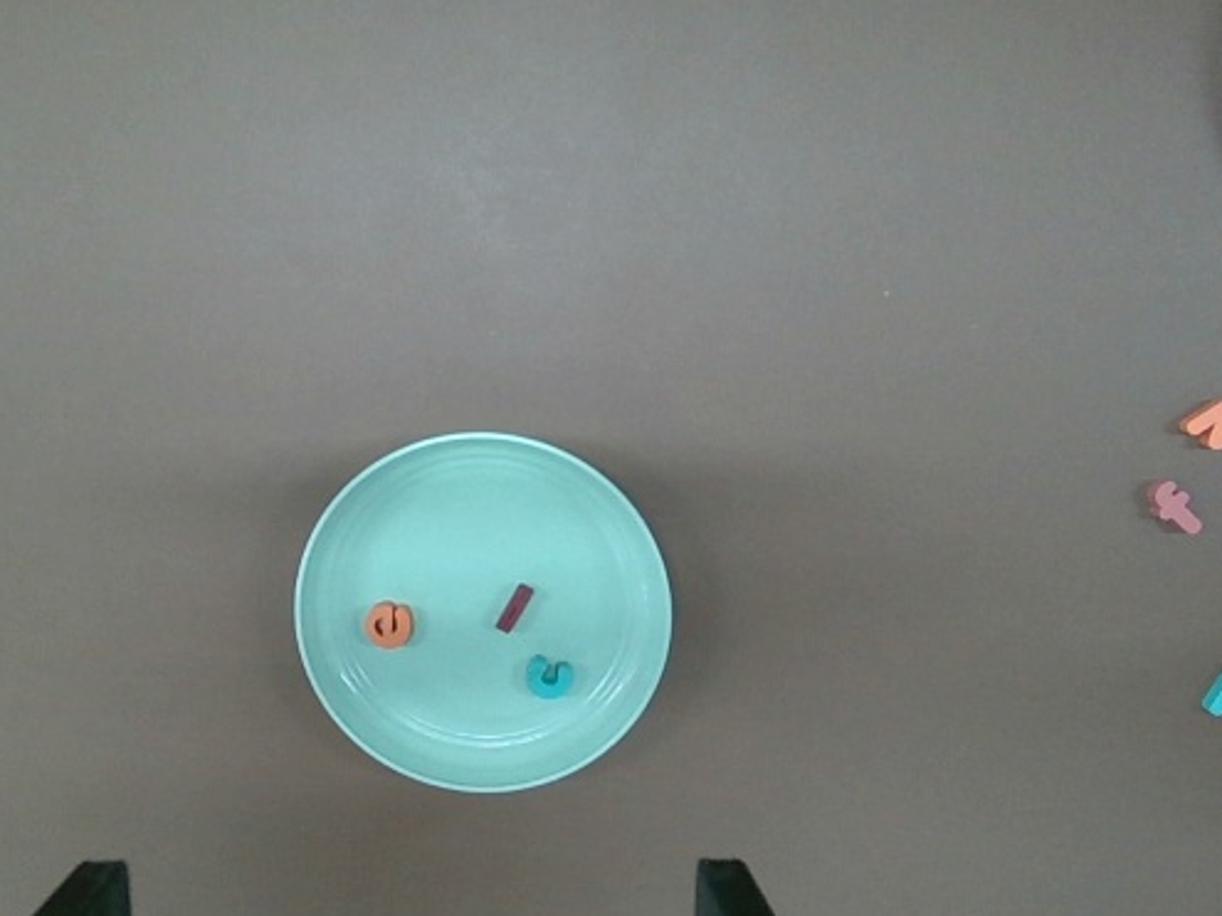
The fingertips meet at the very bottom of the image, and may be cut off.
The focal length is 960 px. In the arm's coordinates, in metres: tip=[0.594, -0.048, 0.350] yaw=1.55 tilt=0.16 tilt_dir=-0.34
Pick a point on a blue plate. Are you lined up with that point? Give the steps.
Blue plate: at (460, 519)
Going straight down, the gripper lands at: (491, 477)
Offset right in the image ≈ -0.018 m
Offset up in the image ≈ -0.022 m
Image right, in the arm's axes = (cos(yaw), sin(yaw)) = (cos(1.55), sin(1.55)) = (0.021, 1.000)
Image up, in the arm's axes = (-sin(yaw), cos(yaw)) = (-1.000, 0.021)
Move = offset right * image right + offset up * image up = -0.018 * (0.021, 1.000) + (-0.022) * (-1.000, 0.021) = (0.022, -0.018) m
Target = tip + move = (0.594, -0.048) + (0.022, -0.018) = (0.616, -0.066) m
Length of the move = sqrt(0.022^2 + (-0.018)^2) = 0.028 m
Lined up (within 0.02 m)? 0.028 >= 0.02, so no
